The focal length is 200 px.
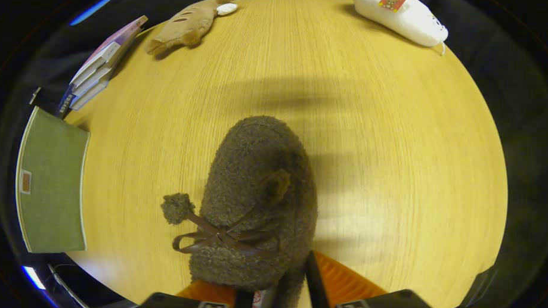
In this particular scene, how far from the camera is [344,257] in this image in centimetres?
14.6

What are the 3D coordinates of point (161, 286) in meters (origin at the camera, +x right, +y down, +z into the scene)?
(-0.155, 0.190, 0.166)

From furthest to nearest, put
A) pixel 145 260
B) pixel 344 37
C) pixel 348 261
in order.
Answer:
pixel 344 37
pixel 145 260
pixel 348 261

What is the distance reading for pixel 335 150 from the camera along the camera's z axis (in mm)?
179

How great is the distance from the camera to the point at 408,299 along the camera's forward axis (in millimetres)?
44

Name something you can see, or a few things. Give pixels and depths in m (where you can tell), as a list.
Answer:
- wooden table (375, 134): 0.177 m
- fuzzy brown shoe (254, 206)

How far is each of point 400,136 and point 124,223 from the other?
1.218 ft

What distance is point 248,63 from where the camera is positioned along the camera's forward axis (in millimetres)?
232

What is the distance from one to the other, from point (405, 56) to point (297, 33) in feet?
0.54

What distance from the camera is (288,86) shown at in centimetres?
21.0

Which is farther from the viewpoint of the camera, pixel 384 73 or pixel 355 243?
pixel 384 73

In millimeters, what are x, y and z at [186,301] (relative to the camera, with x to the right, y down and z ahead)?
(-41, 73, 56)

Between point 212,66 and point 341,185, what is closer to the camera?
point 341,185

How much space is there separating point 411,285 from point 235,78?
0.34 metres

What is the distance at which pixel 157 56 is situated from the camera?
29.8 cm

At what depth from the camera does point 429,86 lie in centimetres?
18.6

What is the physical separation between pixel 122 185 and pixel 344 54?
36.7 centimetres

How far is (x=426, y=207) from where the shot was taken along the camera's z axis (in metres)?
0.14
